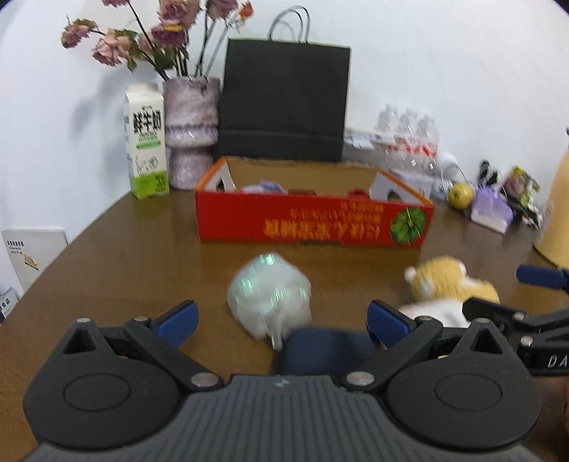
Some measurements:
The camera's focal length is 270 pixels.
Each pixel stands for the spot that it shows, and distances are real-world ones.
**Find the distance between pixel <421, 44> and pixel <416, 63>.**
roughly 69 millimeters

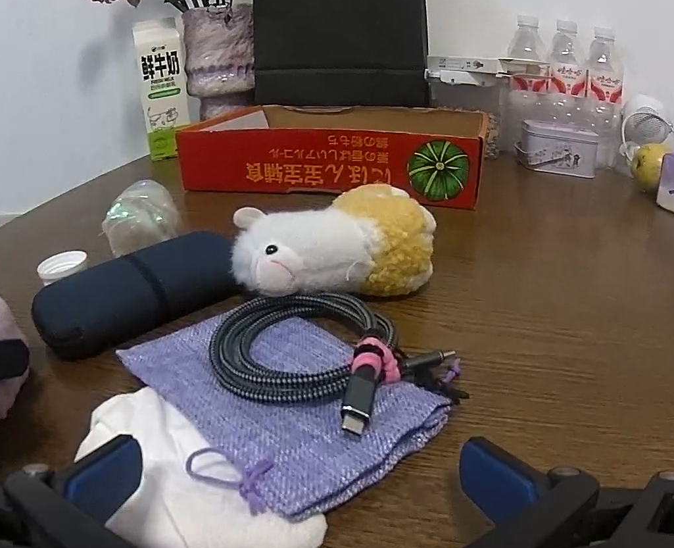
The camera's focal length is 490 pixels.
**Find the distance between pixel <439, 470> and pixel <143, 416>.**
roughly 125 millimeters

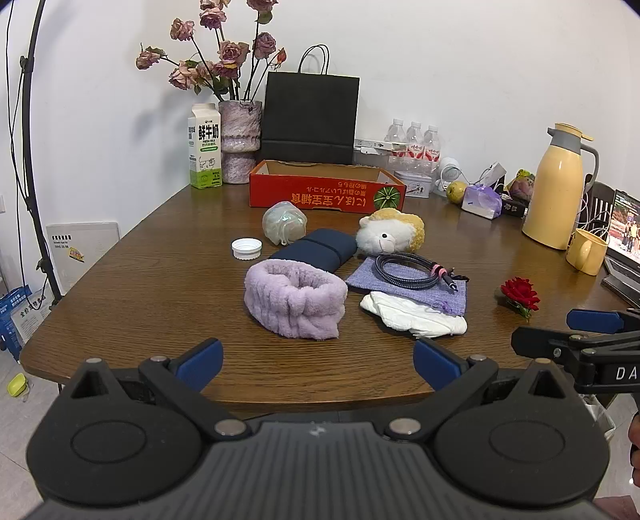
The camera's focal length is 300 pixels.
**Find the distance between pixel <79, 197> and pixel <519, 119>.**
roughly 1735 millimeters

